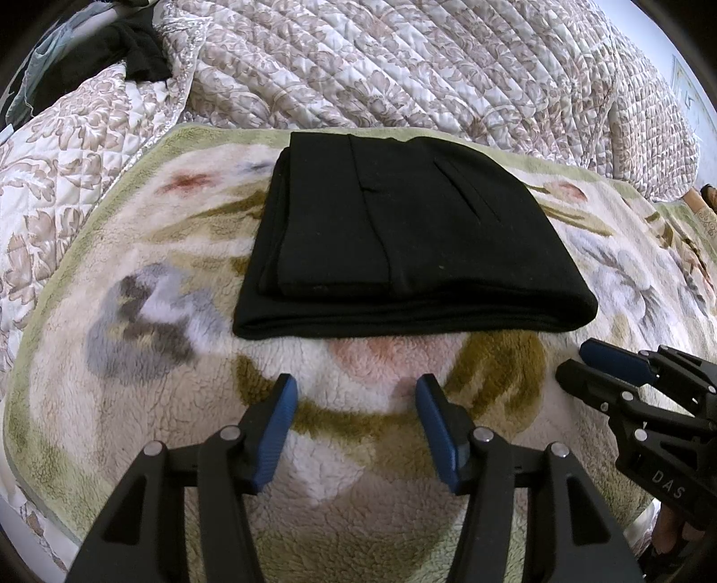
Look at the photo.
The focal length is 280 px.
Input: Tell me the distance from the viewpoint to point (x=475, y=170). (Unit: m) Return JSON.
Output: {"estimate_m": 0.185}
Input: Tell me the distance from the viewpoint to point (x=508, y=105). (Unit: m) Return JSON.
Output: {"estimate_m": 0.308}
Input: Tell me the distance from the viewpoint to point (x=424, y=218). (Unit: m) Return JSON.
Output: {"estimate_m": 0.145}
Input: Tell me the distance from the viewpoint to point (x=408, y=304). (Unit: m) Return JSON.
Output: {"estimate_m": 0.127}
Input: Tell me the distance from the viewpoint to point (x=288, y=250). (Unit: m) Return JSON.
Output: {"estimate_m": 0.127}
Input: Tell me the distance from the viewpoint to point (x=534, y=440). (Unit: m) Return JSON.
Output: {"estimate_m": 0.096}
